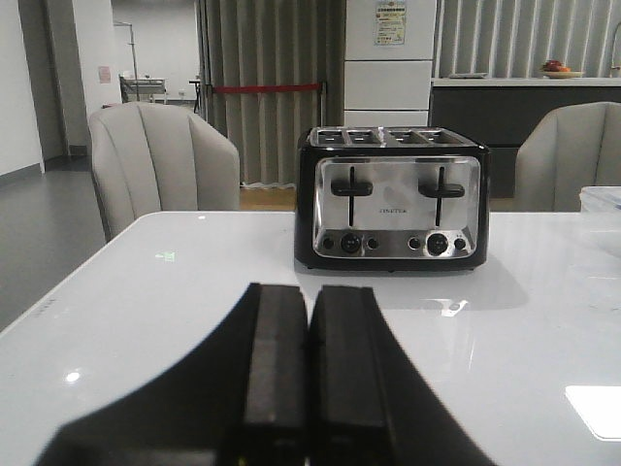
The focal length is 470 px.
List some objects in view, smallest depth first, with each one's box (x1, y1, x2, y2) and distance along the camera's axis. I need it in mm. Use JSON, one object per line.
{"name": "black and silver toaster", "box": [295, 127, 489, 271], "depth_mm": 620}
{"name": "white plastic container", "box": [579, 186, 621, 257], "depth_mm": 754}
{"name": "beige chair", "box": [89, 102, 240, 240], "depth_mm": 1555}
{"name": "beige chair", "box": [515, 102, 621, 212], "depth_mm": 1634}

